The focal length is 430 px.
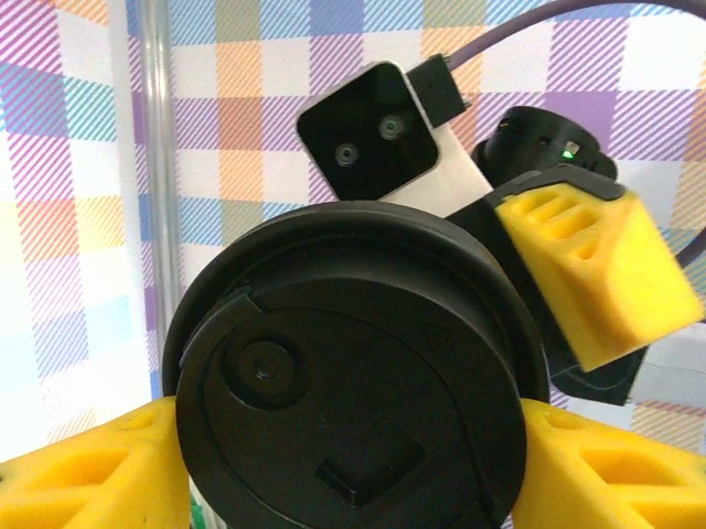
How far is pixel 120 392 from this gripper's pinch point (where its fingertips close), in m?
0.836

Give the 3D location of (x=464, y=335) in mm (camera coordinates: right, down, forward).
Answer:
(19, 11, 70)

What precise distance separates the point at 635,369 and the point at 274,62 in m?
0.678

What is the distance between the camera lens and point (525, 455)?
7.7 cm

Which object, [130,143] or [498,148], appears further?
[130,143]

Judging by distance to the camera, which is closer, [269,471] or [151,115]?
[269,471]

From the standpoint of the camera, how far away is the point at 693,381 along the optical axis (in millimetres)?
269

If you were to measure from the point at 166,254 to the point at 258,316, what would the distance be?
0.817 m

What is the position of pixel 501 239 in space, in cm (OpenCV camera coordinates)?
(5.4, -0.9, 15.1)

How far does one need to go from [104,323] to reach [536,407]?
800 mm

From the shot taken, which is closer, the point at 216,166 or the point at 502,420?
the point at 502,420

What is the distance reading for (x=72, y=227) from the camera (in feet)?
2.182

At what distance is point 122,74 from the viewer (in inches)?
28.57

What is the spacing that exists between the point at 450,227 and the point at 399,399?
35mm

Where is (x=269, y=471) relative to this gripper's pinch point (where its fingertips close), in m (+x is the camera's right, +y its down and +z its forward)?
(-0.015, 0.004, -0.011)

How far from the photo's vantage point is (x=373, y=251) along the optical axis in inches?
3.08

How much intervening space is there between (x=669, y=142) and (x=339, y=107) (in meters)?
0.602

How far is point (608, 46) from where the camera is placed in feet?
1.849

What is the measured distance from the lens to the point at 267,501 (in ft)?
0.275

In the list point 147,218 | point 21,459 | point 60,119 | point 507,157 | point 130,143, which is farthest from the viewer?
point 147,218

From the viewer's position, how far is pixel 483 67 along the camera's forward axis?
2.021ft

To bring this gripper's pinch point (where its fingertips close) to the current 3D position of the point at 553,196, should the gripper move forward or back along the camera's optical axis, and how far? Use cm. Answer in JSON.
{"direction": "forward", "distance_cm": 2.9}

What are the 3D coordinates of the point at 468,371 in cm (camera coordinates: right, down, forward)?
(2.0, 1.8, 7.2)

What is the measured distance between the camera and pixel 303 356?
0.246ft

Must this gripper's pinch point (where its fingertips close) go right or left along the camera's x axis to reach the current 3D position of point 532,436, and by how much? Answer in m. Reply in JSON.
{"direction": "right", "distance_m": 0.035}

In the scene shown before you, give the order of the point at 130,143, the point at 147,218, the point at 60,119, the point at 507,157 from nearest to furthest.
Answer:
the point at 507,157 < the point at 60,119 < the point at 130,143 < the point at 147,218

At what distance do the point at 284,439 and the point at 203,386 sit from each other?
0.058 ft
